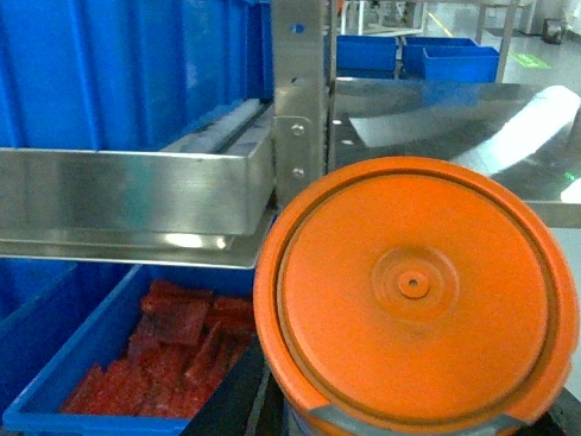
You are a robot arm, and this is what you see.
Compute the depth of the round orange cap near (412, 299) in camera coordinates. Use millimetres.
Roughly 63 millimetres.

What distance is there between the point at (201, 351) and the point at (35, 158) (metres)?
Just about 0.578 metres.

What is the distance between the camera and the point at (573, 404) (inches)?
2.6 inches from the camera.

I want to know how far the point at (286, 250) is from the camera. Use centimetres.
The depth is 6.8 centimetres.

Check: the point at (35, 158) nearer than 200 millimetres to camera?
No.

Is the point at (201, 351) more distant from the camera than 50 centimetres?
Yes.

